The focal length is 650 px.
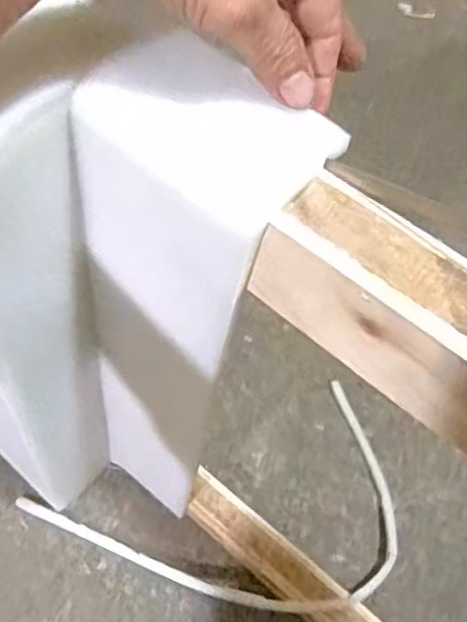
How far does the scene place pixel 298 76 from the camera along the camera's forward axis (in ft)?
0.882

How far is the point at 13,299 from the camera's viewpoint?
35.2 centimetres

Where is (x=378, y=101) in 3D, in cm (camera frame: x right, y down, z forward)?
(23.3, -33.8, 105.4)

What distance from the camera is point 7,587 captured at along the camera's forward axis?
0.683 meters

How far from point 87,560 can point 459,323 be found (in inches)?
22.83

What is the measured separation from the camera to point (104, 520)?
72.9 cm

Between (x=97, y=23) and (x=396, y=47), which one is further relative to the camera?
(x=396, y=47)

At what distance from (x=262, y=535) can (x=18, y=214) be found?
49.8 cm

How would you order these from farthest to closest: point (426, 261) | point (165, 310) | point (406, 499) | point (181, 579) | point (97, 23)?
point (406, 499), point (181, 579), point (165, 310), point (97, 23), point (426, 261)

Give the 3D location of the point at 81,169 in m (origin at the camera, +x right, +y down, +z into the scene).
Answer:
(-0.075, -0.070, 0.315)

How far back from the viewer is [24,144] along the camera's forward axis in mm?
276

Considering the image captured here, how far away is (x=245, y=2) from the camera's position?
0.762 feet

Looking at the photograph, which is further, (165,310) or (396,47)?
(396,47)

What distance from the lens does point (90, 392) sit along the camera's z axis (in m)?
0.547

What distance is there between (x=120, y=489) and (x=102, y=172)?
52.1cm

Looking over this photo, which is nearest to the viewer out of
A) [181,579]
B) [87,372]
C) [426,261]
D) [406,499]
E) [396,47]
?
[426,261]

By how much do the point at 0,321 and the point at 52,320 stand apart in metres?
0.051

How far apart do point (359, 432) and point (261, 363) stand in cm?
14.3

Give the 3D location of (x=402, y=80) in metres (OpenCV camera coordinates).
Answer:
(0.287, -0.394, 1.112)

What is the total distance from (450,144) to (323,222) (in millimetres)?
855

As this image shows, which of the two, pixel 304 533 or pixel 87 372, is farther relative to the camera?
pixel 304 533

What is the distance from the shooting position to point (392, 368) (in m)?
0.269

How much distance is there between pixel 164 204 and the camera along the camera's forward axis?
29.8 centimetres
